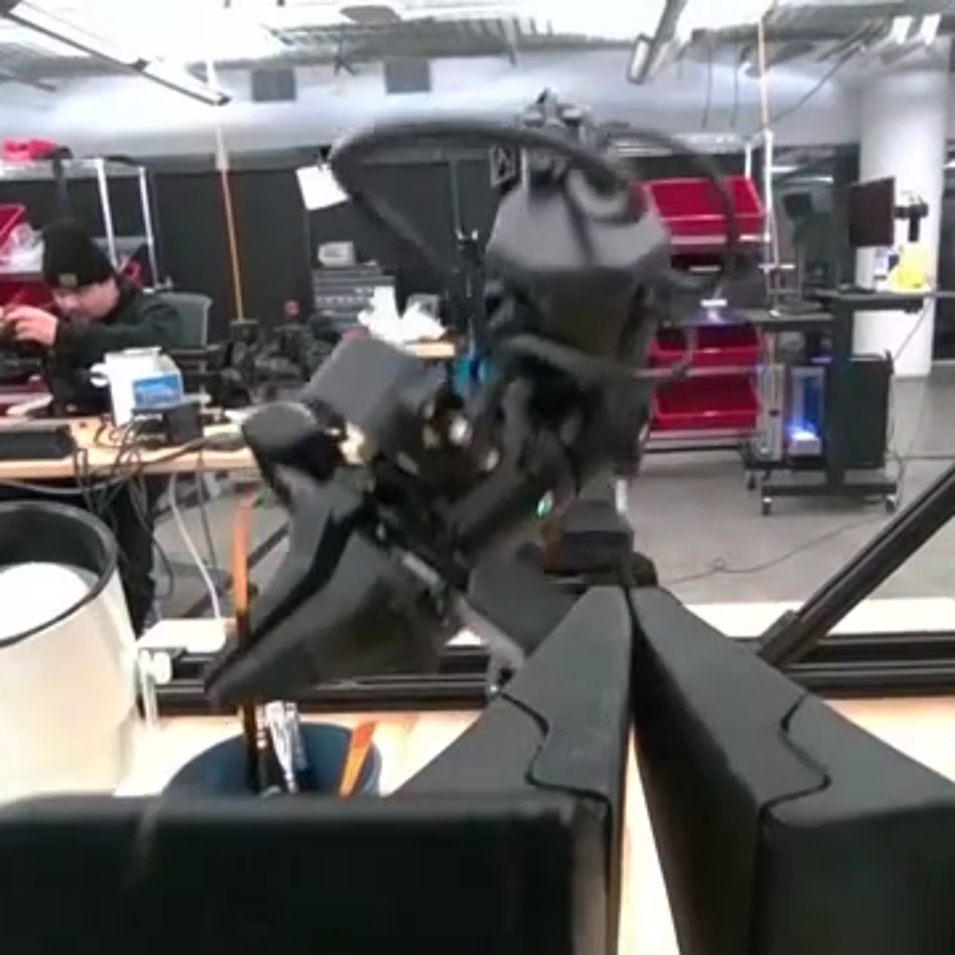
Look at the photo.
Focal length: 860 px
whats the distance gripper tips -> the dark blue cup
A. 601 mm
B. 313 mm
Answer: B
